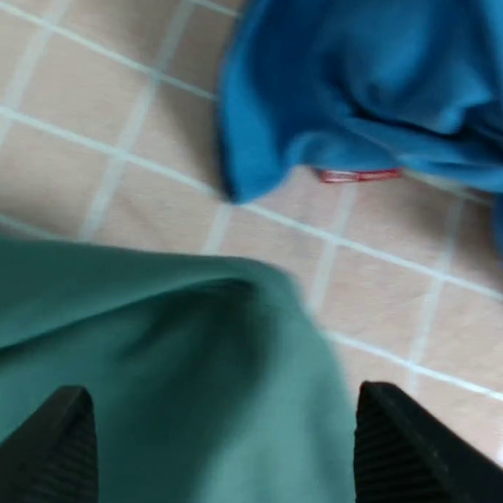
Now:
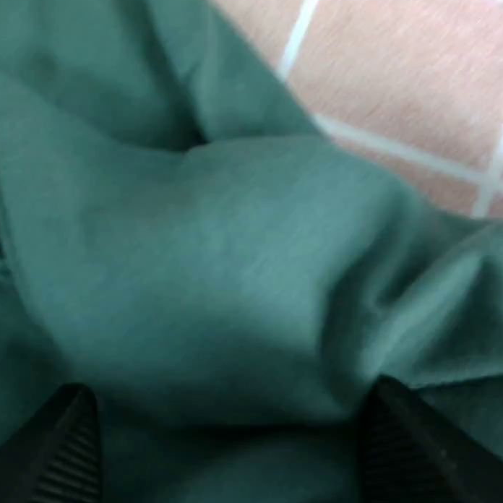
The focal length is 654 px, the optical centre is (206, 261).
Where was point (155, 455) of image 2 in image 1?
out of view
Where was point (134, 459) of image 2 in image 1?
out of view
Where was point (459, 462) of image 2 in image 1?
on the gripper
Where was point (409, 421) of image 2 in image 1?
on the gripper
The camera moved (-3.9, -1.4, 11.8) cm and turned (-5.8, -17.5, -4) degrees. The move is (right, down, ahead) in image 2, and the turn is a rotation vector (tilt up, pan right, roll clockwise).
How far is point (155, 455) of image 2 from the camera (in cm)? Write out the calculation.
Same point in image 1: out of view, so can't triangulate
Depth ≈ 12.3 cm
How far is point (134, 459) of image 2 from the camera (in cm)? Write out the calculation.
Same point in image 1: out of view, so can't triangulate
Depth ≈ 12.3 cm
